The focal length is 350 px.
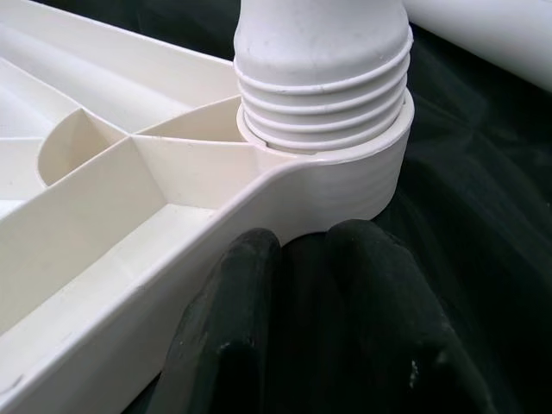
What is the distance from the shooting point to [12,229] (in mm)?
117

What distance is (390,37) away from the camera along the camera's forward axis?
0.277 feet

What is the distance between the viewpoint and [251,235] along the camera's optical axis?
0.275 ft

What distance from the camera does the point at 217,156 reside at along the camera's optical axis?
0.387 ft

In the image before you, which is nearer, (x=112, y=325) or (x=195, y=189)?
(x=112, y=325)

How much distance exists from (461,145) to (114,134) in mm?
144

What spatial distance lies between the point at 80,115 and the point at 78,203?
4.8cm

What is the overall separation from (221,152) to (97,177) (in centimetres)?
5.0

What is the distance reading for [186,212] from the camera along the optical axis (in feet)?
0.487

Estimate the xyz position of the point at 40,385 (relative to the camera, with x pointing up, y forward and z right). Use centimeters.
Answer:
(-3.2, 6.1, -4.2)

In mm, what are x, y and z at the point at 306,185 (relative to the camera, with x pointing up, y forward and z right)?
(5, 101, 9)

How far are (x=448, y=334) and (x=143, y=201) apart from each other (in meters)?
0.122

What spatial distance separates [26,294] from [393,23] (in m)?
0.146

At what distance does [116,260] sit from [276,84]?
0.096 meters

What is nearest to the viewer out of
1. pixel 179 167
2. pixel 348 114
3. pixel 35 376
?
pixel 35 376

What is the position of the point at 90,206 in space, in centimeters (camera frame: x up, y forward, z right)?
(-0.1, 12.9, -6.9)

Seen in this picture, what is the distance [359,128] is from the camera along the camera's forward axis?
3.67 inches

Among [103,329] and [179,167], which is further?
[179,167]

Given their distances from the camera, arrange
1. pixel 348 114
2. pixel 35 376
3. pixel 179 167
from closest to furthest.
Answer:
pixel 35 376 → pixel 348 114 → pixel 179 167

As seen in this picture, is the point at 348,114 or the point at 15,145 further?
the point at 15,145

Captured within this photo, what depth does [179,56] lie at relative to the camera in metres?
0.176

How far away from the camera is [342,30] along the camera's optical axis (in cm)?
8.2

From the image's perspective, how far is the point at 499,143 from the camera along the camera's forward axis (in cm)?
14.3
